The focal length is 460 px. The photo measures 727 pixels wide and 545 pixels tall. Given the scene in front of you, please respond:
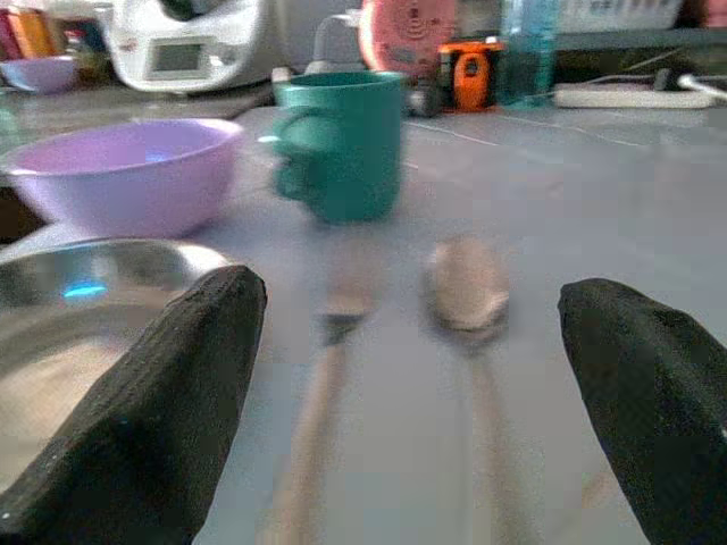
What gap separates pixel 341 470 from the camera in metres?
0.149

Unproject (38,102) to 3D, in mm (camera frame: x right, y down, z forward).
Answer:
(-589, -297, 829)

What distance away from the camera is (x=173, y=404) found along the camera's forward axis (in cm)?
6.2

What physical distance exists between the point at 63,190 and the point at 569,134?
0.476 metres

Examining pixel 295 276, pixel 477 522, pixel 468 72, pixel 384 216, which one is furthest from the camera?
pixel 468 72

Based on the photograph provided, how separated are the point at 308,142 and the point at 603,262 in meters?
0.181

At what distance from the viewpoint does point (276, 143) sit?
26.5 centimetres

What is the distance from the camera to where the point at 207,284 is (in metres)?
0.089

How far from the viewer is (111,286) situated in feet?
0.745

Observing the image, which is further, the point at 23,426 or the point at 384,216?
the point at 384,216

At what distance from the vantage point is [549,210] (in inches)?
12.84

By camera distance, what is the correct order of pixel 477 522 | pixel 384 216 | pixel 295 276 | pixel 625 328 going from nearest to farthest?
pixel 625 328, pixel 477 522, pixel 295 276, pixel 384 216

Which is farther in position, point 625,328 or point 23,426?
point 23,426

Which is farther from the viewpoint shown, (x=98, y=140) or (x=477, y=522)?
(x=98, y=140)

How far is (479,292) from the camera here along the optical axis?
0.714 feet

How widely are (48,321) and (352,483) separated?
16.7 centimetres

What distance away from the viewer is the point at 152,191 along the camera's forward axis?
9.86 inches

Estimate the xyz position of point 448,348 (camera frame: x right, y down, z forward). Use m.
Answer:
(0.036, 0.035, 0.199)

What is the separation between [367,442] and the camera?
15.9 cm

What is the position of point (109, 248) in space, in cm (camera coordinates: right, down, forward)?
(-12.6, -1.0, 22.7)

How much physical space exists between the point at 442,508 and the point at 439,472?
0.012 metres

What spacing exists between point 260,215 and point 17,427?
19.6 cm

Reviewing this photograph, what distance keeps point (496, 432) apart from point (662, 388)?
0.102m
